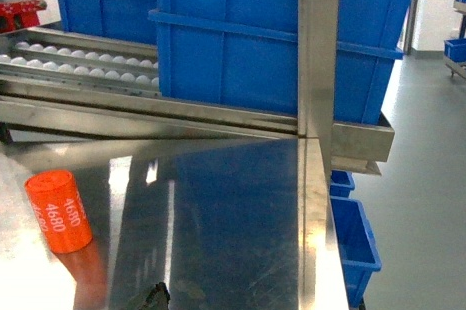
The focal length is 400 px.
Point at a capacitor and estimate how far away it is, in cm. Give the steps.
Position in the image: (59, 210)
Endpoints: (45, 171), (72, 252)
Apparent size = √((72 − 45)² + (252 − 171)²) = 85 px
Real size ≈ 9.4 cm
Distance from the camera = focal length × real size / apparent size = 400 × 9.4 / 85 = 44.2 cm
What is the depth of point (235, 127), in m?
0.771
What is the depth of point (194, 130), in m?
0.755
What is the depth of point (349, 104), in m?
0.807
